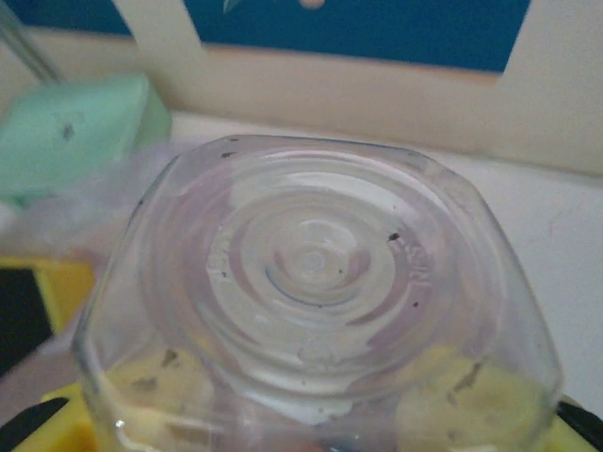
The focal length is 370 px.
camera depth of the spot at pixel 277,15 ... 464 millimetres
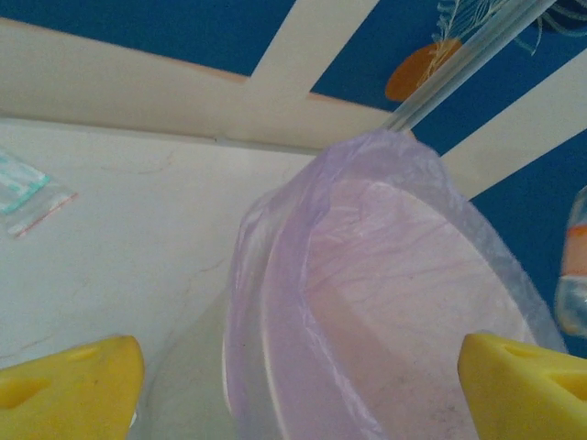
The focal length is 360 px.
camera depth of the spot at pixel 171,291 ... 459 millimetres
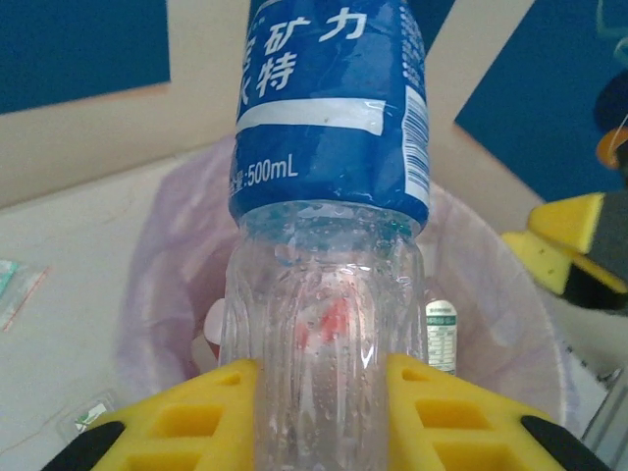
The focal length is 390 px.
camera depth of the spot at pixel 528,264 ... 314 millimetres
